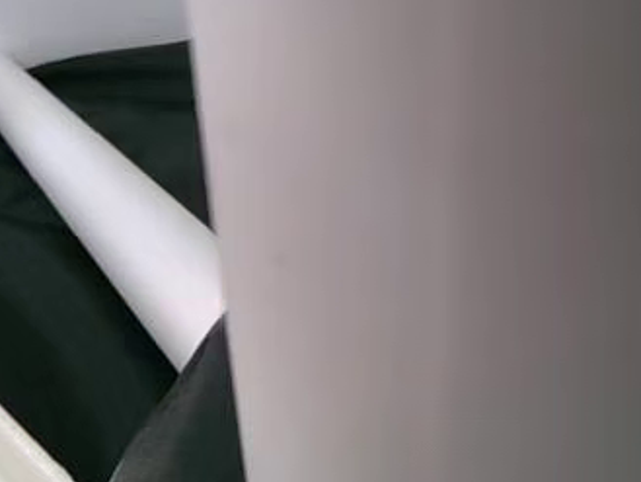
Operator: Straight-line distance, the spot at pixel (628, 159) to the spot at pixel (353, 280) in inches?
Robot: 0.9 in
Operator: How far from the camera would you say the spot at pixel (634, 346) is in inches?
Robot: 2.2 in
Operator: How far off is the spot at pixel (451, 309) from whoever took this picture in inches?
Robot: 2.3 in
